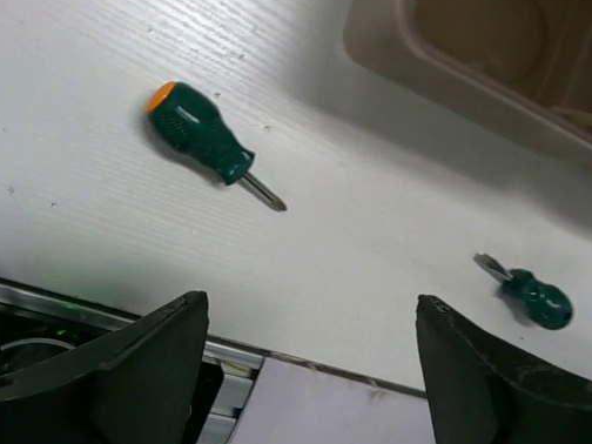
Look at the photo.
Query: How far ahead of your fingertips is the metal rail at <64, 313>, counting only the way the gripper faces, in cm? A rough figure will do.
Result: 5 cm
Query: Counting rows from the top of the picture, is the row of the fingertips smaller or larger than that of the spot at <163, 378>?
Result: smaller
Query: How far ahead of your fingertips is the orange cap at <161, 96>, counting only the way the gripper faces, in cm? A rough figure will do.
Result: 11 cm
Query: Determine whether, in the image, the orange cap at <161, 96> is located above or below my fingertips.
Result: above
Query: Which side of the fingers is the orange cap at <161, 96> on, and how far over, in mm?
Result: 75 mm left
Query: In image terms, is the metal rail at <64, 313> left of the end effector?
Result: yes
